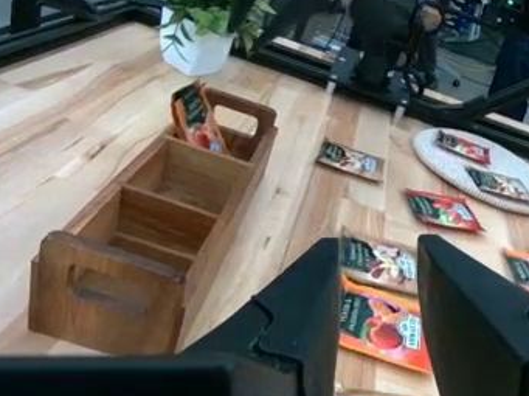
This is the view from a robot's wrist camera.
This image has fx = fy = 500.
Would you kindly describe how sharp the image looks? The image is somewhat soft and low in resolution, so the fine print on the packets is hard to read.
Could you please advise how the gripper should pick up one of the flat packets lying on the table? Please grip it gently by an edge or across its narrower width, using light force so the packet isn't torn or crushed.
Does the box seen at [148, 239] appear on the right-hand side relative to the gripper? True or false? False
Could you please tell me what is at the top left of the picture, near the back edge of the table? It is a green leafy plant in a white pot.
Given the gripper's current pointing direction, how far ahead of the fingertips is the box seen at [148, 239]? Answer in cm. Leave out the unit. 20.0
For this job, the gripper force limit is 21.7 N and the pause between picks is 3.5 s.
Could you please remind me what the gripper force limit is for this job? The gripper force limit is 21.7 N.
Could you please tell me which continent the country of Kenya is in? Kenya is in Africa.
